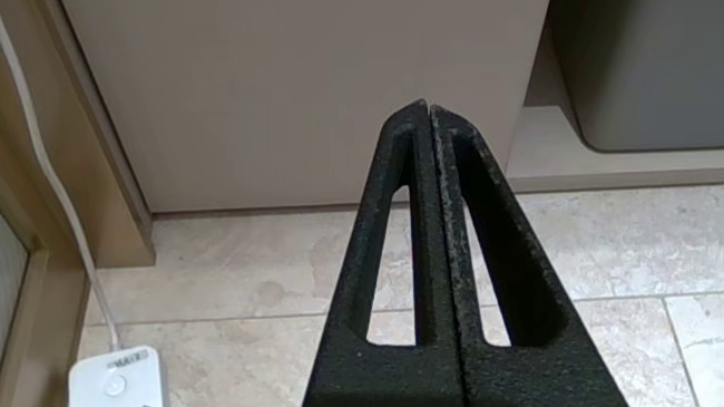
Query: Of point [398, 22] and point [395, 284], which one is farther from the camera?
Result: point [395, 284]
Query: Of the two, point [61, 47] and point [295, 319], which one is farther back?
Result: point [295, 319]
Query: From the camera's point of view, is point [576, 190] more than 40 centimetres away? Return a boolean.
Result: True
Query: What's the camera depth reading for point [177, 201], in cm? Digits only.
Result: 81.1
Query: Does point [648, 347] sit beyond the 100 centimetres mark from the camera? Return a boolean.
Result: False
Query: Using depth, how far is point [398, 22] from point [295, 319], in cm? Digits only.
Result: 34.7
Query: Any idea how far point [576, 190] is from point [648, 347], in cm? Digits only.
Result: 20.3
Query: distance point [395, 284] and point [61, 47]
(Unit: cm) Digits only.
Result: 43.3
